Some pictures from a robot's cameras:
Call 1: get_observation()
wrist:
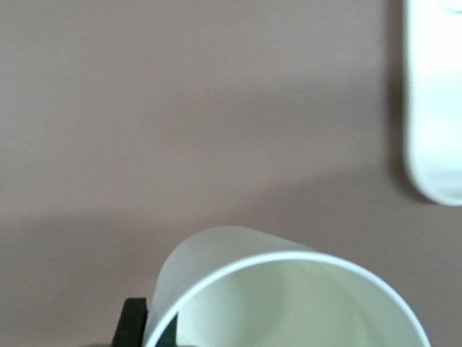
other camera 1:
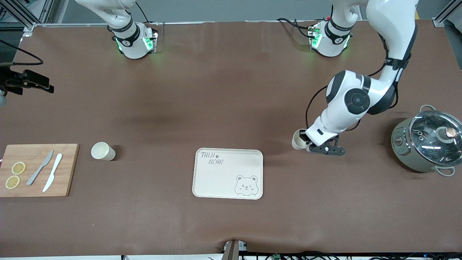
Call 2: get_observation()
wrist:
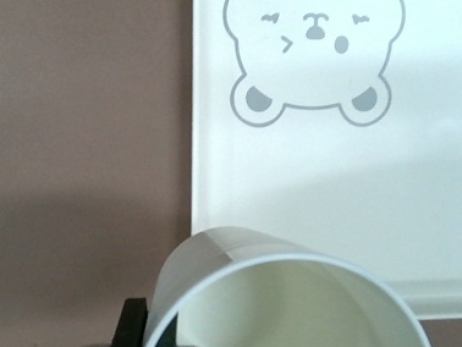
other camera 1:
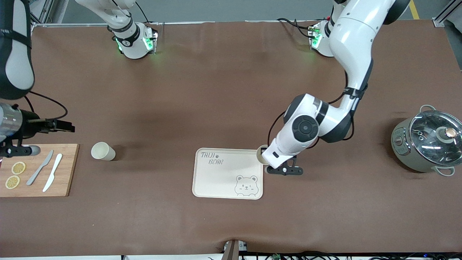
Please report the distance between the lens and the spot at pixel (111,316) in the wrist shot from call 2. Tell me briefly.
Maybe 27.7 cm.

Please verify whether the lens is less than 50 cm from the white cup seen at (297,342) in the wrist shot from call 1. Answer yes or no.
yes

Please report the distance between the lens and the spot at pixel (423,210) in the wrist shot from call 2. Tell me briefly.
Depth: 30.0 cm.

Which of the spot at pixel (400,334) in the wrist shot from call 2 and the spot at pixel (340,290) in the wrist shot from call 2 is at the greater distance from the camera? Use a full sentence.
The more distant is the spot at pixel (340,290) in the wrist shot from call 2.

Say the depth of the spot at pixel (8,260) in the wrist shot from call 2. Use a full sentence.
The camera is 26.0 cm from the spot at pixel (8,260) in the wrist shot from call 2.

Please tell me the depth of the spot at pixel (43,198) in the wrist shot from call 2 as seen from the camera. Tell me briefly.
Approximately 25.8 cm.

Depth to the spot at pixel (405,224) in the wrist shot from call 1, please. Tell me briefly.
Roughly 31.8 cm.

